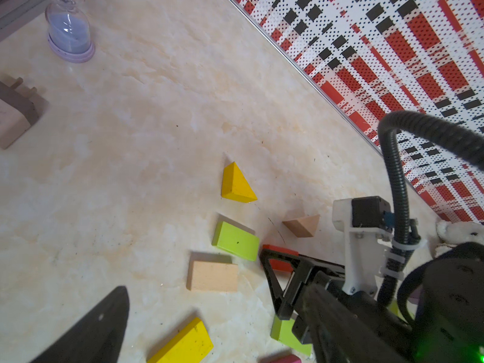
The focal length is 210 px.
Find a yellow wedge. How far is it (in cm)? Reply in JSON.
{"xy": [236, 185], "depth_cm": 26.3}
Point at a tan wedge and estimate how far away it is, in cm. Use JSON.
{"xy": [302, 225], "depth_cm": 30.2}
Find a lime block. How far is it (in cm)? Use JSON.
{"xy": [235, 240], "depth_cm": 26.0}
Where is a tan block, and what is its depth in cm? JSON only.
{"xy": [213, 276], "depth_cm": 23.6}
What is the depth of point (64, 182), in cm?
20.3
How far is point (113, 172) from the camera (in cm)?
22.6
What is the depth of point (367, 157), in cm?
50.4
